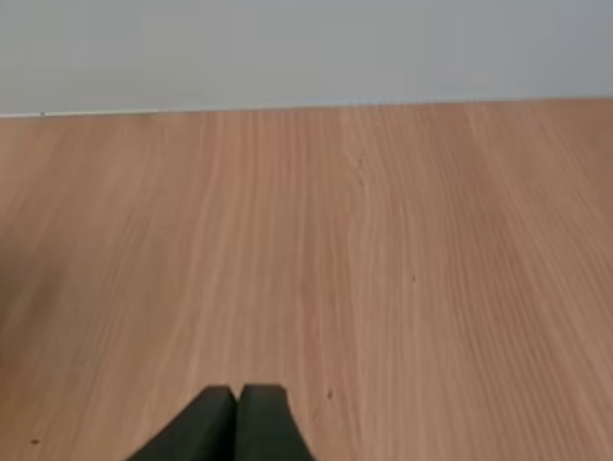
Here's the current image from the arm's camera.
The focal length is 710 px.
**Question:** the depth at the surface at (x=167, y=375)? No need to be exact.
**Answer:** 29 centimetres

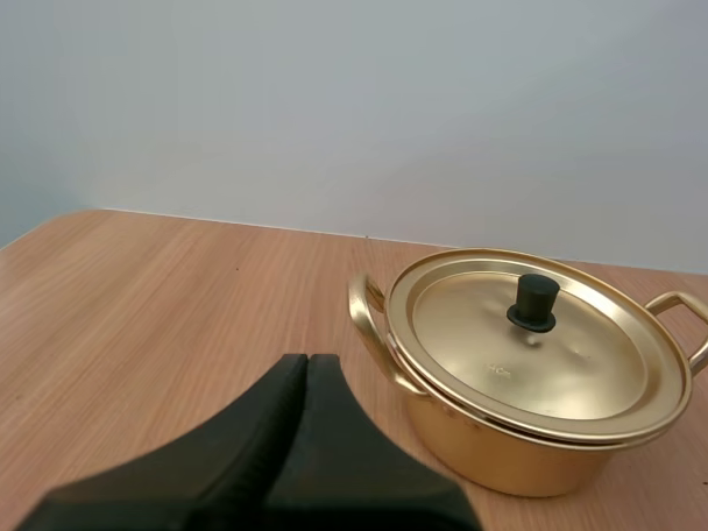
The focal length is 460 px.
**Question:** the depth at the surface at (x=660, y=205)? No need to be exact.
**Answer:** 46 centimetres

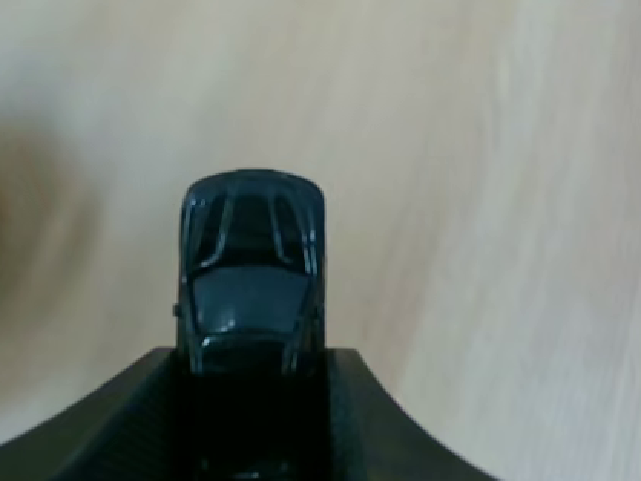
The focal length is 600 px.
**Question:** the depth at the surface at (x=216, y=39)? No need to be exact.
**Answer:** 26 centimetres

